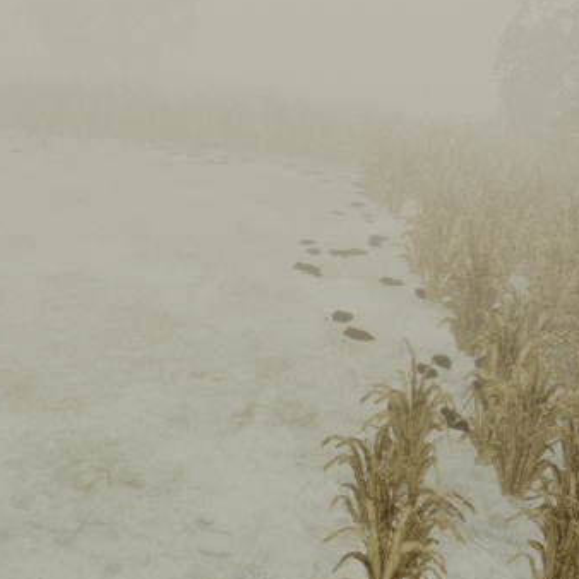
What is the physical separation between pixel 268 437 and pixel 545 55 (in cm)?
1821

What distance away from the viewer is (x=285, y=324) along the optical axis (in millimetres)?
9513

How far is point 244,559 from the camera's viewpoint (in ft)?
16.5

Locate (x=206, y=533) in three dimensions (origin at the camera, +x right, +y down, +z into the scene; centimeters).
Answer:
(-84, 248, 527)

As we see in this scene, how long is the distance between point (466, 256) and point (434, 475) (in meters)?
3.34

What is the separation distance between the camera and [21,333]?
8455mm

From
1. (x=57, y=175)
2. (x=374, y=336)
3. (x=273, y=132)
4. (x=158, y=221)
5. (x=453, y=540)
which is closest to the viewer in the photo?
(x=453, y=540)

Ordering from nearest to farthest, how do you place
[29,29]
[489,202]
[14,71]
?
1. [489,202]
2. [14,71]
3. [29,29]

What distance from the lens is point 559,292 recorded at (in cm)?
836

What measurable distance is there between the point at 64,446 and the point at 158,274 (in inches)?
205

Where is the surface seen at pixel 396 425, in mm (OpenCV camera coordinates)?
(1037, 1354, 5329)

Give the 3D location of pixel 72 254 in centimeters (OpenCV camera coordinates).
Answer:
(-463, -70, 1151)

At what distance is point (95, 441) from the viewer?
636cm

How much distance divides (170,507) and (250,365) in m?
3.00

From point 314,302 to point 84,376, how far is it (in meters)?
4.53

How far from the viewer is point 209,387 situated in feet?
24.9

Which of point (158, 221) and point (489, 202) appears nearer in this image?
point (489, 202)

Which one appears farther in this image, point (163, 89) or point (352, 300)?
point (163, 89)

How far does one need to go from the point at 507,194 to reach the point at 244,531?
9.02 meters

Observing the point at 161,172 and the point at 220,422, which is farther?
the point at 161,172

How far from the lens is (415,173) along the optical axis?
1684cm

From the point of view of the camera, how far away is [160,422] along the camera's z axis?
268 inches
